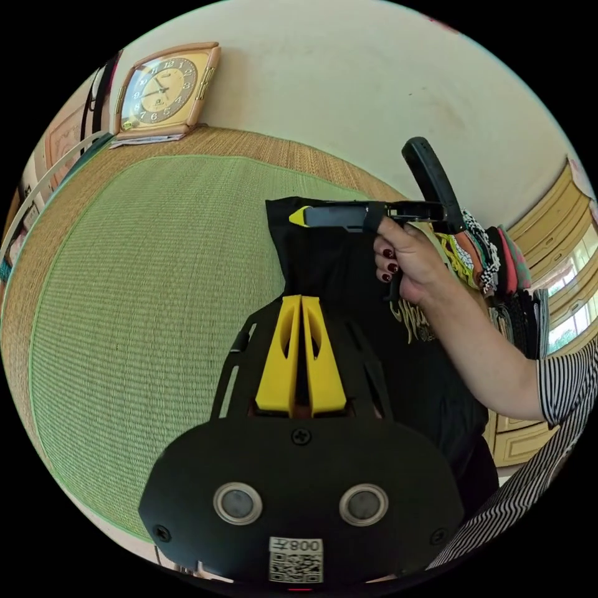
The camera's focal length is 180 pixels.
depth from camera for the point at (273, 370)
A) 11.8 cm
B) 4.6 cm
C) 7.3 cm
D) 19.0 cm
C) 7.3 cm
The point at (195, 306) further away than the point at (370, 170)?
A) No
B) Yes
A) No
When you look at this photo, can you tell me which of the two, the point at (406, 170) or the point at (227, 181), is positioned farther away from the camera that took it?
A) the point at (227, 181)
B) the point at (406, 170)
B) the point at (406, 170)
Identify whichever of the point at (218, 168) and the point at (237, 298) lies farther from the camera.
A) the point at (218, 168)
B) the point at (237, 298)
A) the point at (218, 168)
